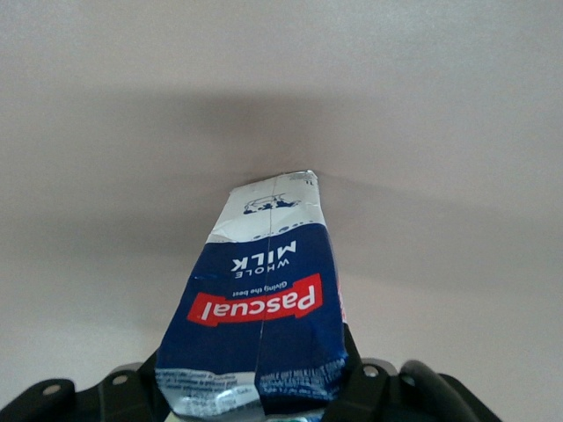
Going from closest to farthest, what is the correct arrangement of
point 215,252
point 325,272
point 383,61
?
point 325,272 < point 215,252 < point 383,61

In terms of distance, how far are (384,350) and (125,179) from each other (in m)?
0.31

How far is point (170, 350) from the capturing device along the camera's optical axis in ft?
0.38

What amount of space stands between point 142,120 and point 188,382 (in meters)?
0.24

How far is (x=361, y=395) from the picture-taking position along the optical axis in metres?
0.10

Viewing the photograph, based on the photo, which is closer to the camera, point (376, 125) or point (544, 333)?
point (376, 125)

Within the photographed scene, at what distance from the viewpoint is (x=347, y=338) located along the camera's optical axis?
0.419 ft

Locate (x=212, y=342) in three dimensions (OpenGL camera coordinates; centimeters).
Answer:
(-2.4, -4.4, -11.5)

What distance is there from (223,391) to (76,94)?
0.915 feet

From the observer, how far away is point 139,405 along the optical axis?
93 mm

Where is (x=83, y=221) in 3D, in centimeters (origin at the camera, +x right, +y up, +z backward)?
(-19.4, -0.8, -32.8)

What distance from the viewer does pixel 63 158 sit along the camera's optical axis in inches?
11.89

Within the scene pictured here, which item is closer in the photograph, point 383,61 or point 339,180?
point 383,61

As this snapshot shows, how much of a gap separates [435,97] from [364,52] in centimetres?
6.3

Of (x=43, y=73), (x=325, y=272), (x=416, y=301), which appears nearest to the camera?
(x=325, y=272)

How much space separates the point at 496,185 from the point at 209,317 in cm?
25.5

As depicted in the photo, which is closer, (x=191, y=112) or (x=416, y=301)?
(x=191, y=112)

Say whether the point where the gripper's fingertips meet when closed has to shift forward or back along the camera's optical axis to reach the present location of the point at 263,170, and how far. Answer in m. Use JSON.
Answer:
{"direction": "forward", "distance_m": 0.124}

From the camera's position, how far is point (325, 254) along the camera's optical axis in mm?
155

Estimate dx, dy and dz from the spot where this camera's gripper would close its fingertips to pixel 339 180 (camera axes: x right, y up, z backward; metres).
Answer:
(0.058, 0.086, -0.121)

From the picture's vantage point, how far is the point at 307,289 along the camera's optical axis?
13.4 centimetres

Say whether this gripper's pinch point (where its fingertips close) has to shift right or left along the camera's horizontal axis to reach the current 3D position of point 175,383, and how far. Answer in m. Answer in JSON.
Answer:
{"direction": "left", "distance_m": 0.023}

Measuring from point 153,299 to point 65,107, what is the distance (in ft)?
0.66

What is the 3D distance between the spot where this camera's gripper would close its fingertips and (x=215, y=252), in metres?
0.05

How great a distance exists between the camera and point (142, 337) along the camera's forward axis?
385 millimetres

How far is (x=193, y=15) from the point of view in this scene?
24.5cm

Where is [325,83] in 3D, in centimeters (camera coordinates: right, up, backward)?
(3.1, 9.7, -25.5)
